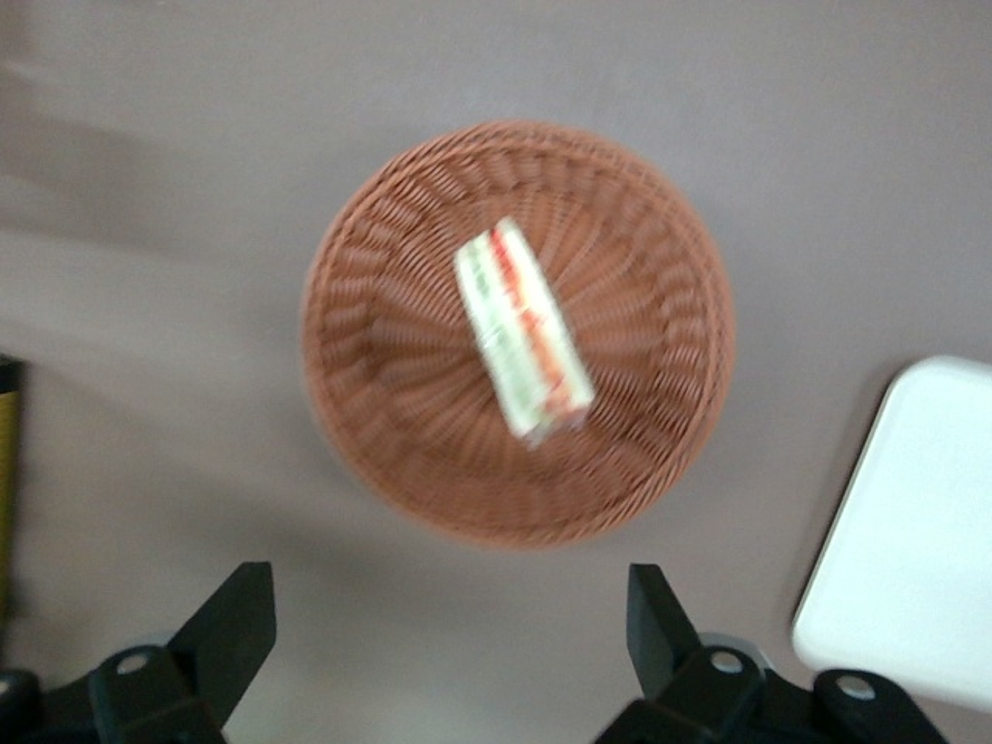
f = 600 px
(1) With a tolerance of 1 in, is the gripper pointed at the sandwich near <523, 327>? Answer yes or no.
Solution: No.
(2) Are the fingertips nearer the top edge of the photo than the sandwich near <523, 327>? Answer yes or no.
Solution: No.
